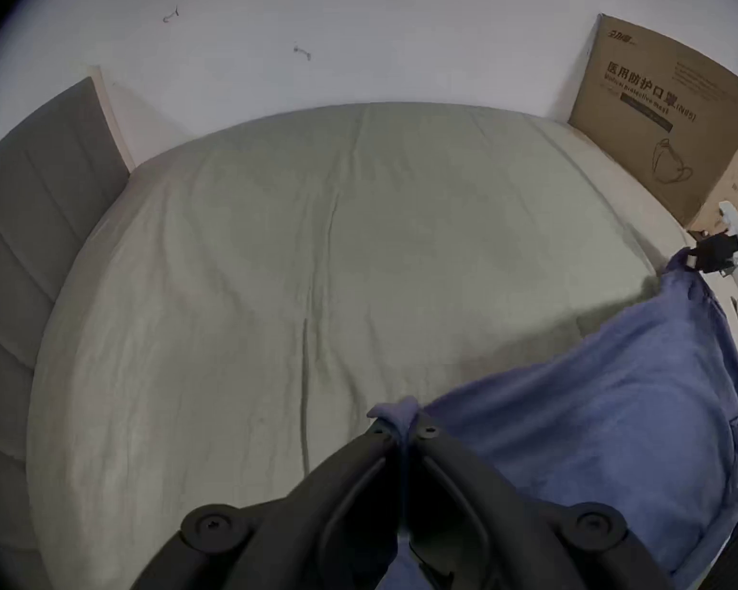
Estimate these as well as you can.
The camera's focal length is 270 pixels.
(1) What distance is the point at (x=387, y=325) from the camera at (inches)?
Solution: 9.5 in.
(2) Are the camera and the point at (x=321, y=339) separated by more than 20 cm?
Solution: Yes.
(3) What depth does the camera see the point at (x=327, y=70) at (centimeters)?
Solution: 56.2 cm.
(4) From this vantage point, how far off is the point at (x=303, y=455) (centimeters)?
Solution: 18.1 cm.
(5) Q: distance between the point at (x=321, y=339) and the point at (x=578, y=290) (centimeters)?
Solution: 29.0 cm.
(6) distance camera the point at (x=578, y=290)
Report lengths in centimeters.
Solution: 25.5 cm.
